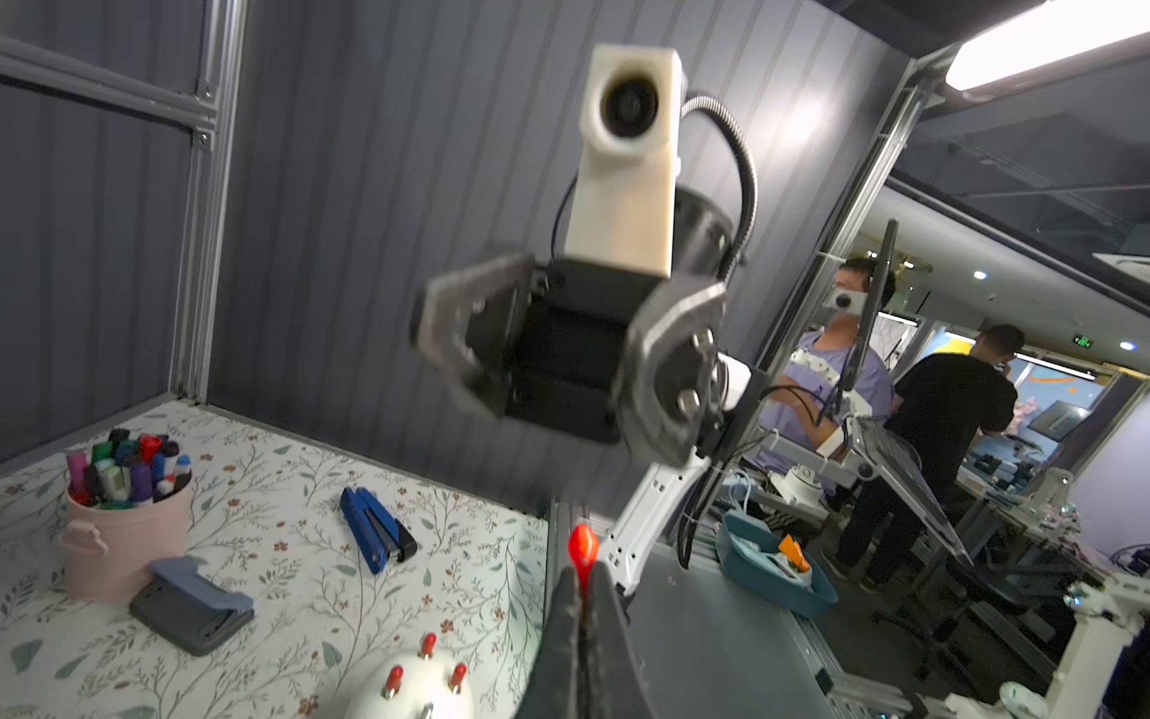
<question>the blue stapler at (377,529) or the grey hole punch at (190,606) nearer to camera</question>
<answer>the grey hole punch</answer>
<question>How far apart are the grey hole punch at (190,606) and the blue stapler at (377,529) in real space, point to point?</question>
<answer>8.2 in</answer>
